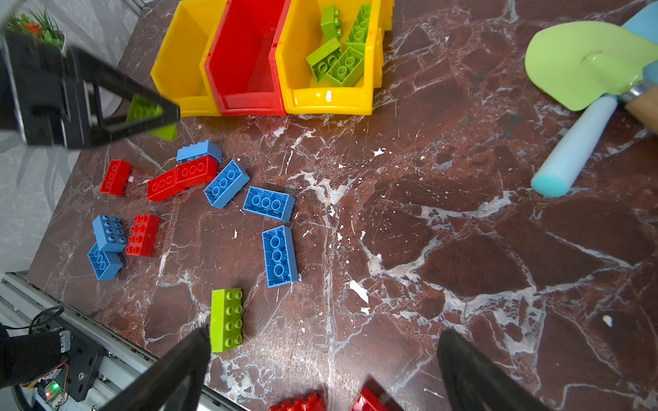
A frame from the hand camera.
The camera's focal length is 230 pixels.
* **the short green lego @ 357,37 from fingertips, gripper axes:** 6 cm right; 14 cm up; 33 cm forward.
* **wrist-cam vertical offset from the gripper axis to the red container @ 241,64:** 11 cm up.
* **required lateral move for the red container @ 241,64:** Left.
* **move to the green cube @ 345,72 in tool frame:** 4 cm right; 10 cm up; 29 cm forward.
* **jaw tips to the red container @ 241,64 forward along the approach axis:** 38 cm.
